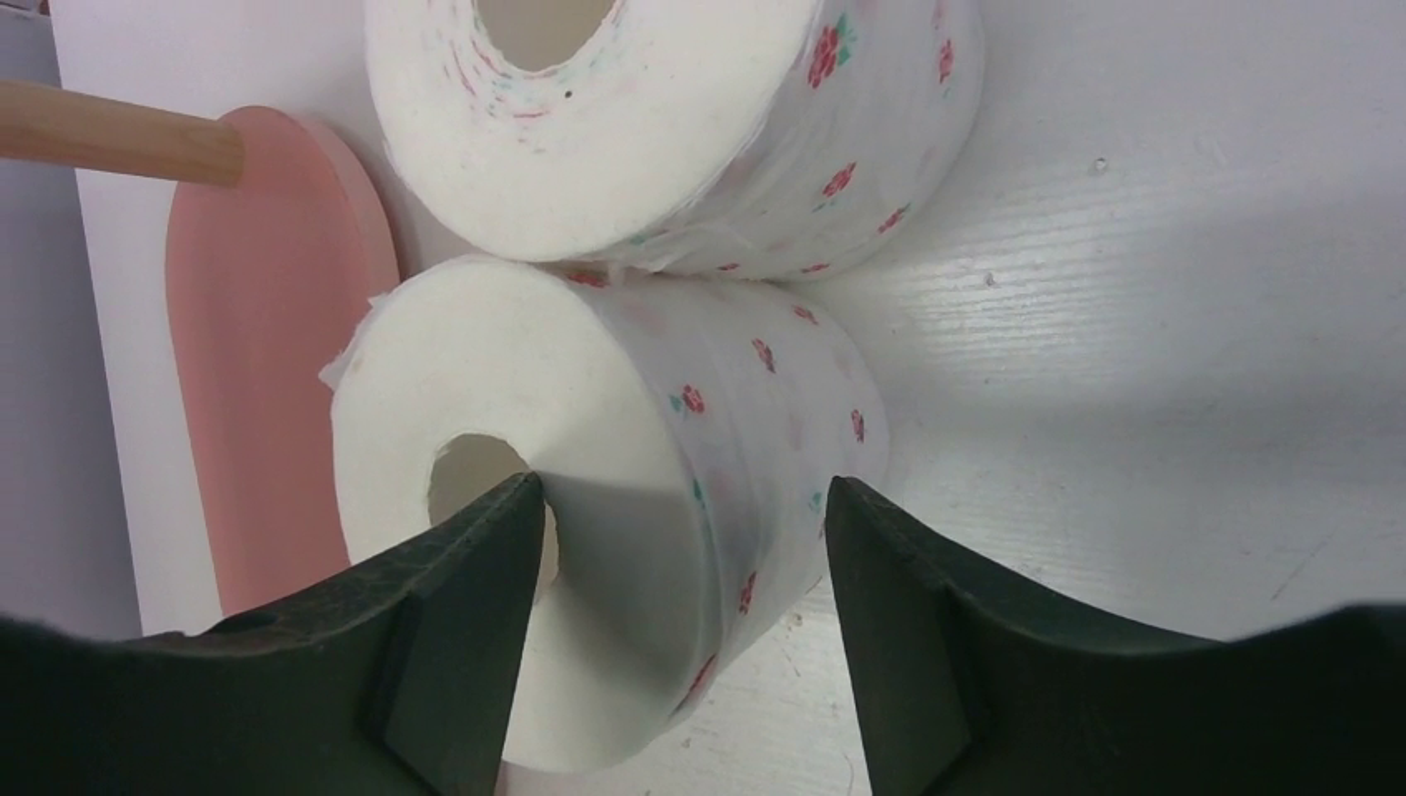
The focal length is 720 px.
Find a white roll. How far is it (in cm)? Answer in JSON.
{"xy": [680, 136], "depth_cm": 11.8}
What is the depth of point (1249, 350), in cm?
17.4
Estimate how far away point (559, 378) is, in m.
0.14
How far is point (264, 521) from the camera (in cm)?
36.0
